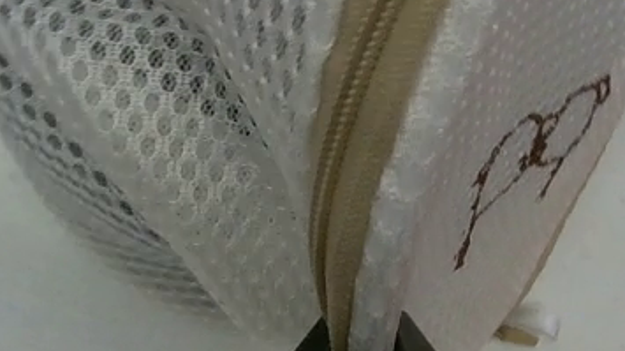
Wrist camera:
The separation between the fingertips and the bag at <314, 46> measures 2.6 in.
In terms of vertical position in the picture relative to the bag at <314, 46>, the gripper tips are further down.
